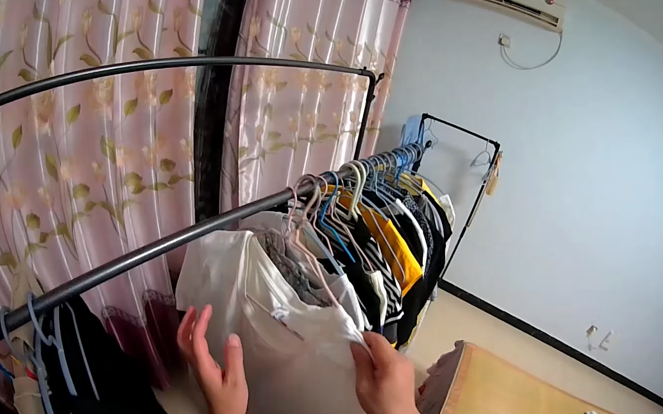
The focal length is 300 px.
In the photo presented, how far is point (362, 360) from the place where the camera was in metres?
0.326

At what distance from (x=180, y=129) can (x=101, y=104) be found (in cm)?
28.9

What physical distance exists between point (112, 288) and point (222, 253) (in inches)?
28.07

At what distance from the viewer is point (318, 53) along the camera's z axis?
1.237 metres

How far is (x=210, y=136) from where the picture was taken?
1.076 m

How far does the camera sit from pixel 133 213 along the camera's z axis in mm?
809

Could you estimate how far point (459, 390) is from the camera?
960mm

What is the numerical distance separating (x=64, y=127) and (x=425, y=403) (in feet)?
5.195

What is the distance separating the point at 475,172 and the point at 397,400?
1.826 m

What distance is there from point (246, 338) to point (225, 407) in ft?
0.603

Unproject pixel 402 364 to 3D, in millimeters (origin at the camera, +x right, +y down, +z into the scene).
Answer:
(80, 173, 297)

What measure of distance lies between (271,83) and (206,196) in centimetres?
52.4

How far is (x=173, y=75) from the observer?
71.8 cm

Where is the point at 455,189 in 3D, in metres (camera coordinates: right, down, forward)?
(0.855, -0.138, 1.980)

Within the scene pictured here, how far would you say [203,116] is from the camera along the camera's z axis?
1070mm

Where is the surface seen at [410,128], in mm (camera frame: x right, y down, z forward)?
(527, -535, 1948)

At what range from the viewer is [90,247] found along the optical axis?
0.706 metres

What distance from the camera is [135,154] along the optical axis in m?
0.723
